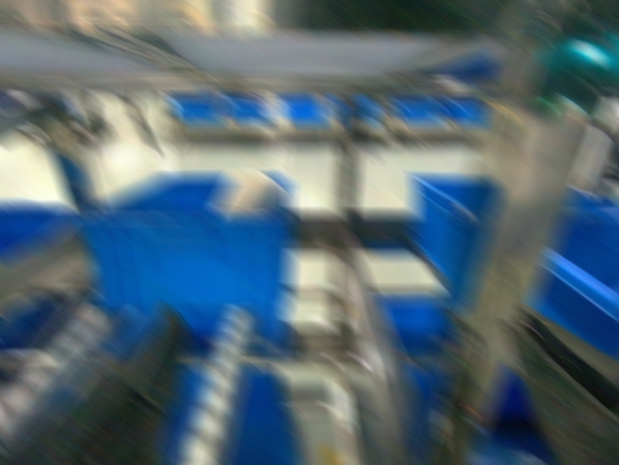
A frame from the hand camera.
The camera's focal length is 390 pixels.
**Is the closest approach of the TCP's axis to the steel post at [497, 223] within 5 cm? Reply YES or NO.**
NO

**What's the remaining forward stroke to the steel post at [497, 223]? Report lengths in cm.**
About 10.0 cm, forward only.

